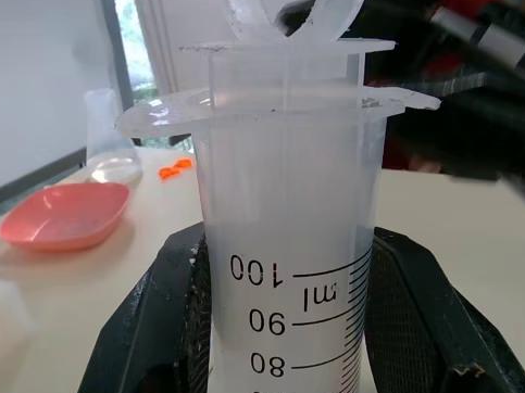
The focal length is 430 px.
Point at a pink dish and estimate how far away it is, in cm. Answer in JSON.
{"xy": [65, 214], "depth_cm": 58.5}
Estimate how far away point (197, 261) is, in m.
0.08
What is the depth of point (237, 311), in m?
0.08
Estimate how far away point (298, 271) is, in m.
0.07
